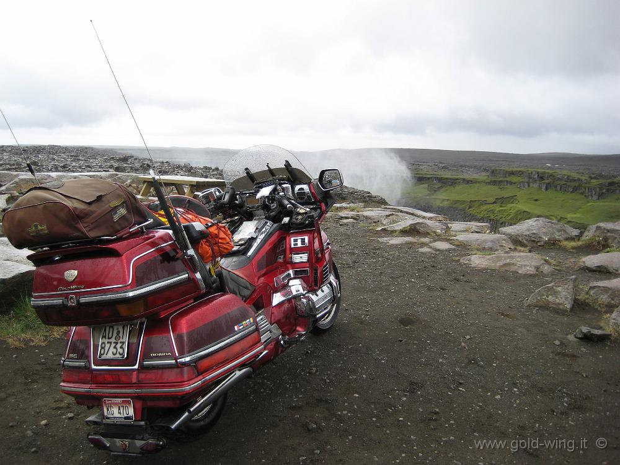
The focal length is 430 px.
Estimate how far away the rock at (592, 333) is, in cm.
438.7
